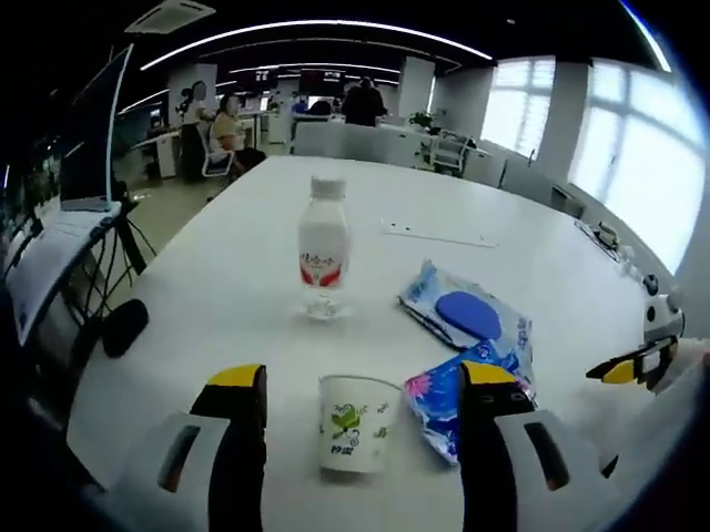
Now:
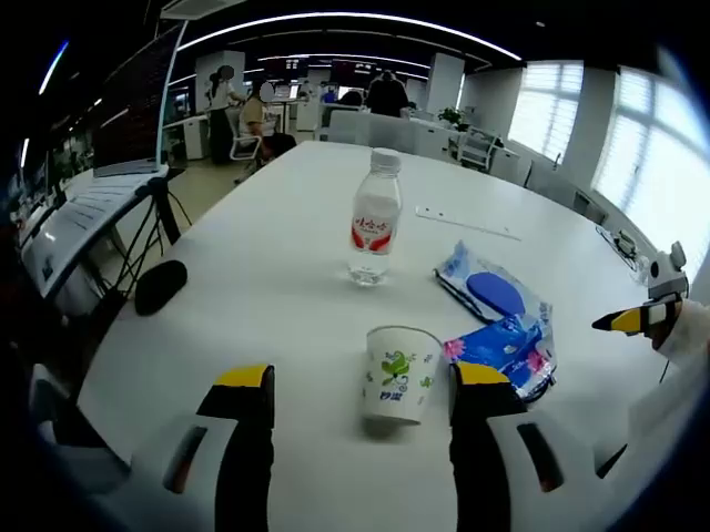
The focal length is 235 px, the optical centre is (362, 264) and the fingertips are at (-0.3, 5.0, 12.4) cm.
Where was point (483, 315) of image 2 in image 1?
[453, 342]
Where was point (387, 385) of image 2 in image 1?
[338, 439]
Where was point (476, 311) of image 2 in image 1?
[446, 339]
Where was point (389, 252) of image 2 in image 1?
[342, 284]
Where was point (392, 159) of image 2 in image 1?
[333, 185]
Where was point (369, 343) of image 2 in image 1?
[321, 390]
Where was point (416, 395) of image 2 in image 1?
[369, 449]
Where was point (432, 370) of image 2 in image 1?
[388, 419]
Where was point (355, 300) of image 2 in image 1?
[311, 337]
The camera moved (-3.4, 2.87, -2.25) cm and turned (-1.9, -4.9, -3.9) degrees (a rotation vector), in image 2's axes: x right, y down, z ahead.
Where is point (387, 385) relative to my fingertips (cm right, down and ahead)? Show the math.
In image 1: (338, 439)
Lens distortion: too large to triangulate
Estimated depth ≈ 16.5 cm
Right of the camera ≈ 2.0 cm
Down from the camera ≈ 9.4 cm
Offset = (right, down, depth) − fingertips = (2.0, 9.4, 16.5) − (-0.3, 5.0, 12.4) = (2.3, 4.4, 4.1) cm
Would the fingertips close on that exact spot? no
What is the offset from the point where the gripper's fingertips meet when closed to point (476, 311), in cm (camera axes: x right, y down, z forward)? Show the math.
In image 1: (446, 339)
Lens distortion: small
Without the rotation = (446, 339) rotated by (1.9, 4.9, 3.9) degrees = (463, 339)
Shift in y = 339 − 311 = 28 px
Pixels from centre = 339 − 264 = 75 px
Depth = (focal length × move down − pixels from centre × move ahead) ÷ shift = (235 × 2.87 − 75 × (-2.25)) ÷ 28 = (674.45 − (-168.75)) ÷ 28 = 843.2 ÷ 28 = 30.1 cm
Right of the camera ≈ 16.2 cm
Down from the camera ≈ 6.8 cm
Offset = (right, down, depth) − fingertips = (16.2, 6.8, 30.1) − (-0.3, 5.0, 12.4) = (16.5, 1.8, 17.7) cm
Would the fingertips close on that exact spot? no
